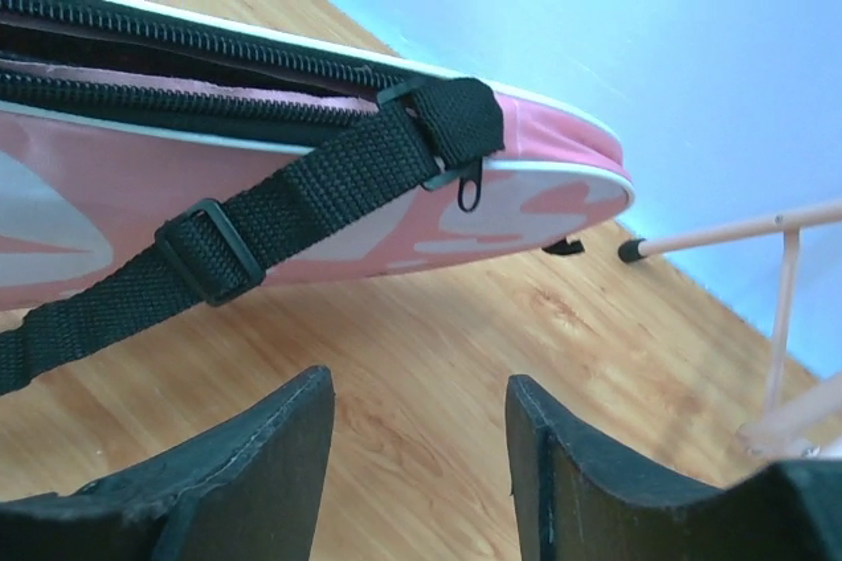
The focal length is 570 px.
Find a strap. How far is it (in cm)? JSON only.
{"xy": [209, 257], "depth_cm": 14.3}
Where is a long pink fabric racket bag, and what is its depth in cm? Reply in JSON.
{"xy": [155, 158], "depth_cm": 14.9}
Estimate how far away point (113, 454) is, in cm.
27.4
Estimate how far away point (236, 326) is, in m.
0.340
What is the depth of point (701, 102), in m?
0.473
